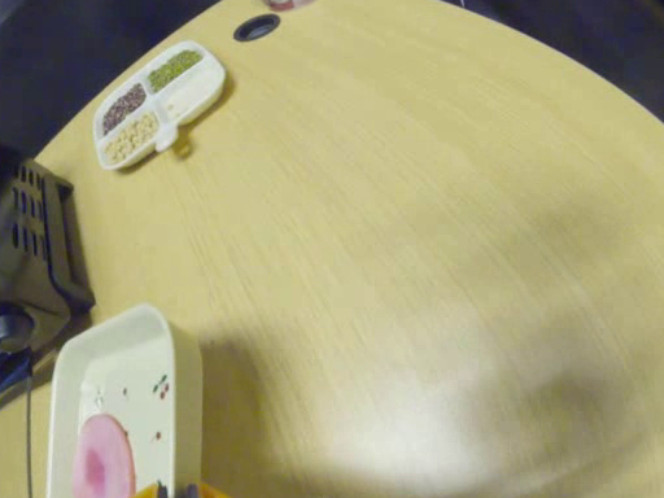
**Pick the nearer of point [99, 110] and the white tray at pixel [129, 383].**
The white tray at pixel [129, 383] is nearer.

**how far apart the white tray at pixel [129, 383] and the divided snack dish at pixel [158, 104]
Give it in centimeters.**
approx 28.9 centimeters

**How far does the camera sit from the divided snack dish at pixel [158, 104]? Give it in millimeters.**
340 millimeters.

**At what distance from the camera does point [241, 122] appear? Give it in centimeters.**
It's roughly 30.6 centimeters from the lens.

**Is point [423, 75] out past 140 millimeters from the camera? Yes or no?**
yes

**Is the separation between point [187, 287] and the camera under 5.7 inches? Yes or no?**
no

